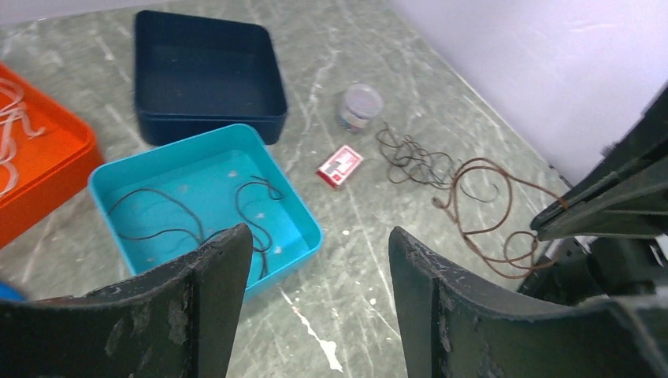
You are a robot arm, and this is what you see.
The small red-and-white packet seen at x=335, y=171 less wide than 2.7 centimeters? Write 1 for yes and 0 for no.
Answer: 0
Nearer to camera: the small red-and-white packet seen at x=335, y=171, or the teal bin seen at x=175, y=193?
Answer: teal bin
